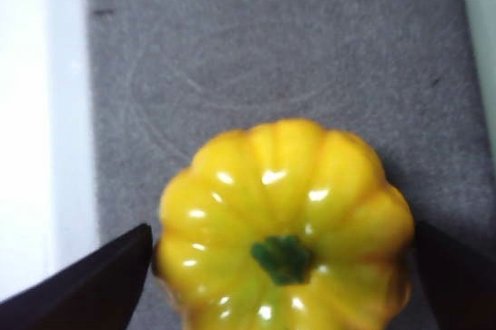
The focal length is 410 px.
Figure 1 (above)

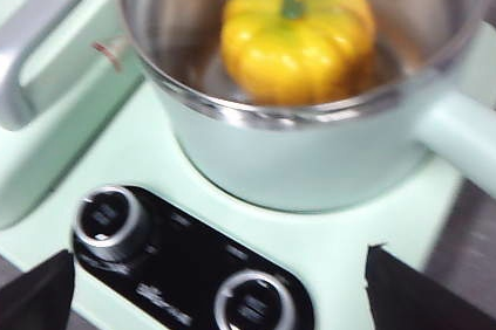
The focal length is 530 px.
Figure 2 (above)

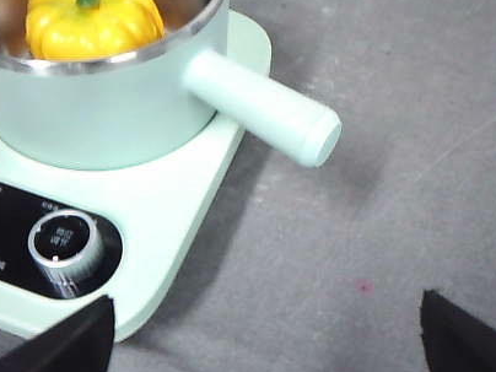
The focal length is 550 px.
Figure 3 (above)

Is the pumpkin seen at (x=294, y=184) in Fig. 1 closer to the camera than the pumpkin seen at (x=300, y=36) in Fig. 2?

yes

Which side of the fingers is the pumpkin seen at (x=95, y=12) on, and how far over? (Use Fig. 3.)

left by 10.0 centimetres

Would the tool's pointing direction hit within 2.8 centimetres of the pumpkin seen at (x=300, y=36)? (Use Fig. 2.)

no

